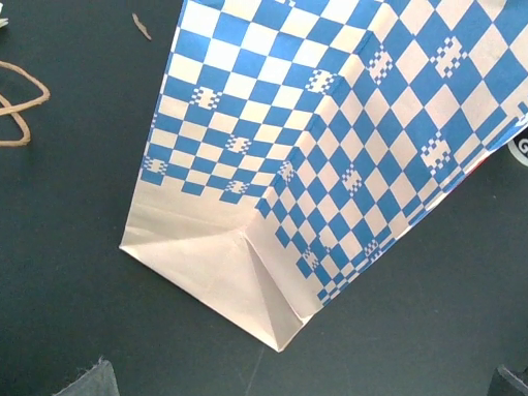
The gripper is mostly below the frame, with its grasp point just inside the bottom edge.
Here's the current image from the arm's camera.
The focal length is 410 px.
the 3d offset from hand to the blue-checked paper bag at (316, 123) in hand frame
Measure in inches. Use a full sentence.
The hand-frame displacement from the fingertips to the blue-checked paper bag is 0.2in right, 1.6in up and 5.4in forward.
